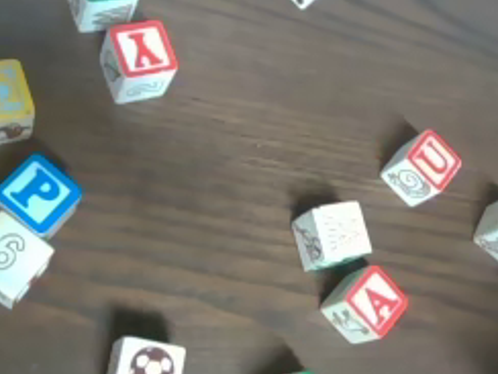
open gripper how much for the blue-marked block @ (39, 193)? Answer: 3.1 cm
